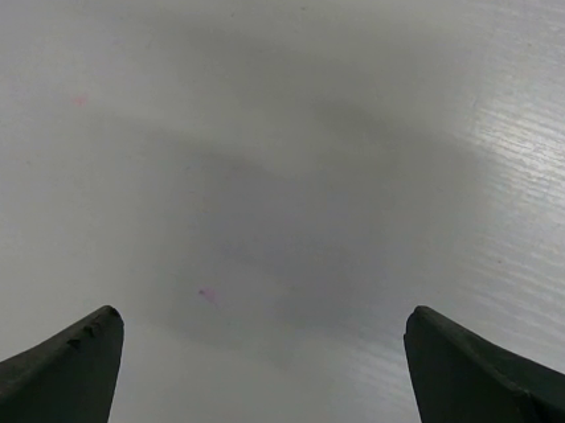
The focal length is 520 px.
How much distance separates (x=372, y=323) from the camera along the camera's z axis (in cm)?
22.9

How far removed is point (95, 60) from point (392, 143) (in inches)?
5.53

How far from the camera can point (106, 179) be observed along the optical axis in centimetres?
25.1

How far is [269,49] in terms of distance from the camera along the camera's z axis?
222mm

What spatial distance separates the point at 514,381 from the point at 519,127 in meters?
0.138

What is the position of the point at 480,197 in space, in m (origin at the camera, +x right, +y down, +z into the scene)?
(0.078, -0.005, 0.210)

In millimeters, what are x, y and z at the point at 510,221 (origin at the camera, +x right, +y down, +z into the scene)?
(89, 4, 208)

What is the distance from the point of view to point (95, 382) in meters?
0.122

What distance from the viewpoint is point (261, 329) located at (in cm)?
24.3

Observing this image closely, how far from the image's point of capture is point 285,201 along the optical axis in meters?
0.231

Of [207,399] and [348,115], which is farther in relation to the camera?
[207,399]

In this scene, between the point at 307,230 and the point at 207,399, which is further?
the point at 207,399

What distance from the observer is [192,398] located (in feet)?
0.851

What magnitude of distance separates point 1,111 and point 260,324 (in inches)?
6.59

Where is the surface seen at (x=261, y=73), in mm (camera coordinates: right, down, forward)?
(-10, -58, 224)

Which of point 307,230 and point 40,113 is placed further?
point 40,113

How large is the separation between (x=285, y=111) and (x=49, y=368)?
6.03 inches

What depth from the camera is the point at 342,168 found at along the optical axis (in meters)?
0.222

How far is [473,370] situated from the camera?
0.100 m

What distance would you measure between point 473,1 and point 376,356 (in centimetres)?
14.9

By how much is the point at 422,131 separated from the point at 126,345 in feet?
0.583
